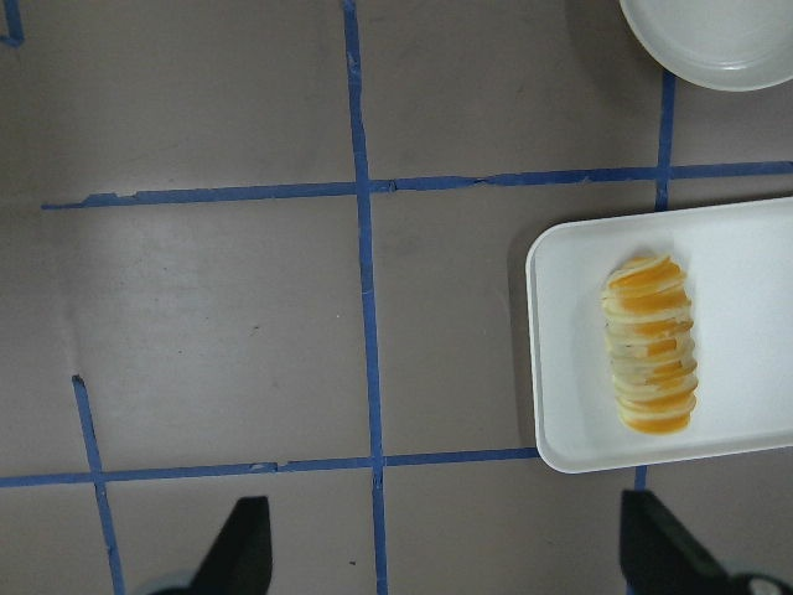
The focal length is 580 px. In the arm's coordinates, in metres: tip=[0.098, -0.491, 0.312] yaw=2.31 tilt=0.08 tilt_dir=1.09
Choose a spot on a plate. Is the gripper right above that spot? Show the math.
Plate: at (734, 248)
Spot straight below the gripper: (403, 295)
Error right in the picture ≈ 0.270 m
Error up in the picture ≈ 0.033 m
Picture right, in the arm's axes = (cos(yaw), sin(yaw)) = (cos(2.31), sin(2.31)) = (-0.674, 0.739)
Picture up, in the arm's axes = (-sin(yaw), cos(yaw)) = (-0.739, -0.674)
Move = error right × picture right + error up × picture up = 0.270 × (-0.674, 0.739) + 0.033 × (-0.739, -0.674) = (-0.206, 0.177) m
Target = tip + move = (0.098, -0.491) + (-0.206, 0.177) = (-0.108, -0.314) m
Length of the move = √((-0.206)² + 0.177²) = 0.272 m
Lined up (within 0.02 m)? 0.272 ≥ 0.02, so no
